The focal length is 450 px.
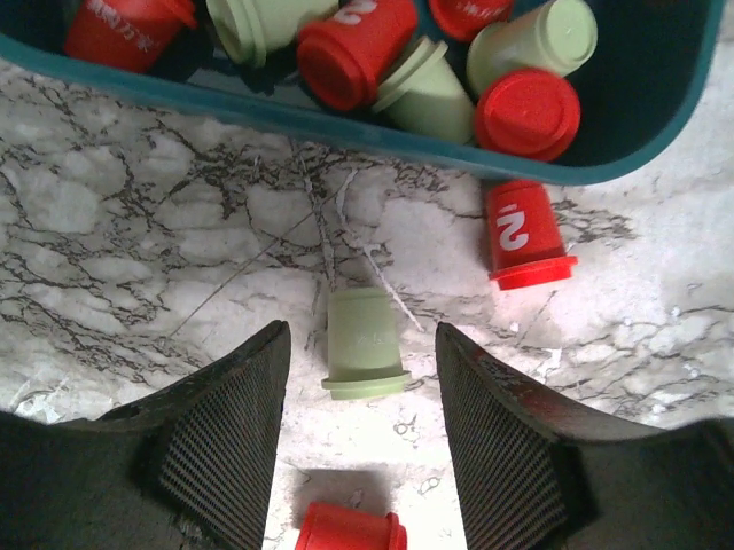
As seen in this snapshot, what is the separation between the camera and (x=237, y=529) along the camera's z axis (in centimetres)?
9.0

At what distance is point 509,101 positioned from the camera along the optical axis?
16.1 cm

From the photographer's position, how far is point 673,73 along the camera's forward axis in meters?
0.153

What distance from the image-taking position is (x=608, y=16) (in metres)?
0.190

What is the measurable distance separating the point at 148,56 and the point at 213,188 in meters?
0.053

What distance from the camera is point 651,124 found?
15.1cm

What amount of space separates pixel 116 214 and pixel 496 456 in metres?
0.173

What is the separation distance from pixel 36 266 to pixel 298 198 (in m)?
0.110

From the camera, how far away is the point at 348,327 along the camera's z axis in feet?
0.550

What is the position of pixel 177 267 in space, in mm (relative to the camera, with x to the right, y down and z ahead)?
(-80, -4, 189)

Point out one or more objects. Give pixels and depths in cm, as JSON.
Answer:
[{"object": "loose red capsule", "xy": [525, 235], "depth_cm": 18.0}, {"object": "loose pale green capsule", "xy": [365, 355], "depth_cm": 16.4}]

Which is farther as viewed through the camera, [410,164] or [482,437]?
[410,164]

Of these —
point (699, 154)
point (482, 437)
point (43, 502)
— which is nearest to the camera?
point (43, 502)

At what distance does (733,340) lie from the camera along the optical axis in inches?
9.00

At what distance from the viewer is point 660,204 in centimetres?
21.9

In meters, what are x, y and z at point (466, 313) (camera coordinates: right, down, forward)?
(0.046, 0.017, 0.208)

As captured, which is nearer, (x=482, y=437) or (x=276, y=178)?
(x=482, y=437)
